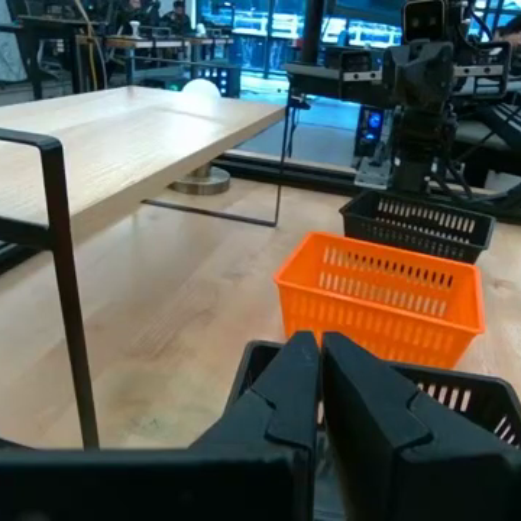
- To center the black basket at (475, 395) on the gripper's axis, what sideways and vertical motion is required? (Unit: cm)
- right by 10.9 cm, then down by 11.0 cm
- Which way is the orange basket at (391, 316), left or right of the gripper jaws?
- right
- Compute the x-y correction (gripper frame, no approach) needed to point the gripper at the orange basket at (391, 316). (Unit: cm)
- right by 7.4 cm, then down by 9.1 cm
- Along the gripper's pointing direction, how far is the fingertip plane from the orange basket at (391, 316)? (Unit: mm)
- 202 mm
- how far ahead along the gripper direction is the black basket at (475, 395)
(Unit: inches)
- 5.3 in
